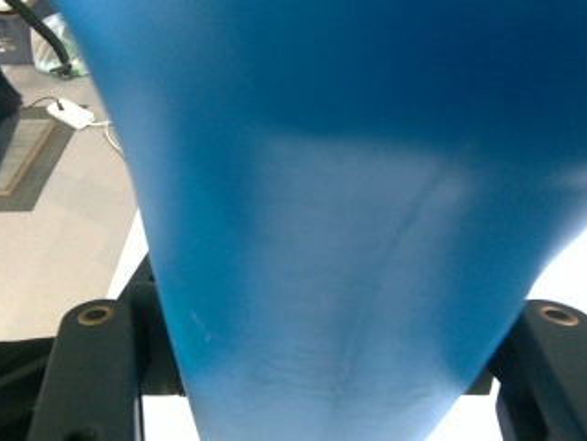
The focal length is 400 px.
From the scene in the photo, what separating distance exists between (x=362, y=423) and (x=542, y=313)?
3.9 centimetres

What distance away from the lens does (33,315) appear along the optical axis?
41.53 inches

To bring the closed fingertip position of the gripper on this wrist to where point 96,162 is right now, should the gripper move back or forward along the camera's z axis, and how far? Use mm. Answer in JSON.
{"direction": "forward", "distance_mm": 1410}

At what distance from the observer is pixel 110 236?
1.262 m

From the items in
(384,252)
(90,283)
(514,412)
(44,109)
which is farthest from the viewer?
(44,109)

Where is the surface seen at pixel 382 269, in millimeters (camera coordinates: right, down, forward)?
(11, 6, 53)

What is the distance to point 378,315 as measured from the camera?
2.29 inches

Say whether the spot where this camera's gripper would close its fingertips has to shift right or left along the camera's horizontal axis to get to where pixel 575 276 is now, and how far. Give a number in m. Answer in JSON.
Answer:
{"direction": "right", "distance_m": 0.222}

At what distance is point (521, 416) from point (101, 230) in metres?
1.383

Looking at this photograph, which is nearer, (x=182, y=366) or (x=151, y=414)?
(x=182, y=366)

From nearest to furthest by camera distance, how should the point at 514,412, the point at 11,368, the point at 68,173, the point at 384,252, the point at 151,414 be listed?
1. the point at 384,252
2. the point at 514,412
3. the point at 151,414
4. the point at 11,368
5. the point at 68,173

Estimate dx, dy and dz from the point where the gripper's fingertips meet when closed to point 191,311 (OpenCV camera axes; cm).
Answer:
(-1.6, 0.8, -4.9)

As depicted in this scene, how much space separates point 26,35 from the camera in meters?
2.072

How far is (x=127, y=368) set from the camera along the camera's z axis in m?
0.059

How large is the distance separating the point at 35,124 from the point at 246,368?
2.056 m

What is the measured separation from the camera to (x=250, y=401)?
0.073 meters

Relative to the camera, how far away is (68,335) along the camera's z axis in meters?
0.066

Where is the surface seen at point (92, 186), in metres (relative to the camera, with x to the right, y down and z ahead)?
(-0.746, -0.126, 1.422)

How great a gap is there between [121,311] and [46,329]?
117.8 centimetres

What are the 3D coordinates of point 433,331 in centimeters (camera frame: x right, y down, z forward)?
(2.1, 1.7, 6.3)

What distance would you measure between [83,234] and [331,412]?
1.381m

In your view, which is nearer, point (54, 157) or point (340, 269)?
point (340, 269)

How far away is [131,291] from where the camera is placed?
0.081 meters

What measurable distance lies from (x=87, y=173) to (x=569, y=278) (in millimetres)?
1545

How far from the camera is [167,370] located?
0.265 ft

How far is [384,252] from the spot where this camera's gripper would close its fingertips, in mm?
63

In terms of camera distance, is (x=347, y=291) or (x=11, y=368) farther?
(x=11, y=368)
